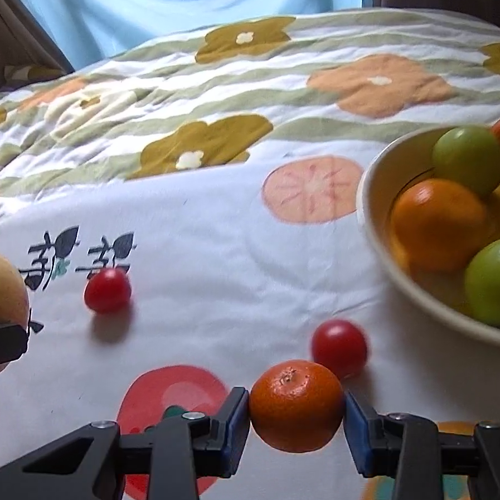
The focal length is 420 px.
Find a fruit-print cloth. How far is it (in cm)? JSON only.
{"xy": [204, 236], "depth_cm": 30.5}
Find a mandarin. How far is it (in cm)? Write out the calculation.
Pixel: (297, 406)
Endpoints: (296, 359), (296, 453)
Apparent size = 453 - 359 = 94 px
Real size: about 3.0 cm
Depth = focal length * real size / apparent size = 420 * 3.0 / 94 = 13.4 cm
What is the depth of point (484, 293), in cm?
19.8
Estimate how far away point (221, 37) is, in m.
1.005
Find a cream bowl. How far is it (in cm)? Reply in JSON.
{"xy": [377, 224], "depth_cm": 25.1}
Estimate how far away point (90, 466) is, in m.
0.069
